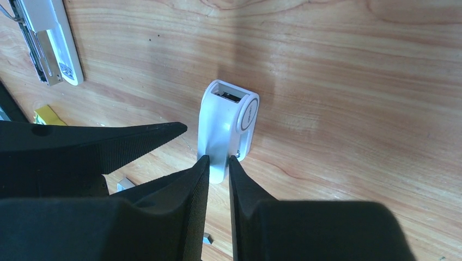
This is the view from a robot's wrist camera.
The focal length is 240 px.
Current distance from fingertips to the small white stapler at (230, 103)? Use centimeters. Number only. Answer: 4.0
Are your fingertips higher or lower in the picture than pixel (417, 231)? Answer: higher
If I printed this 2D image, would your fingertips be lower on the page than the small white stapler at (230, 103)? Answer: yes
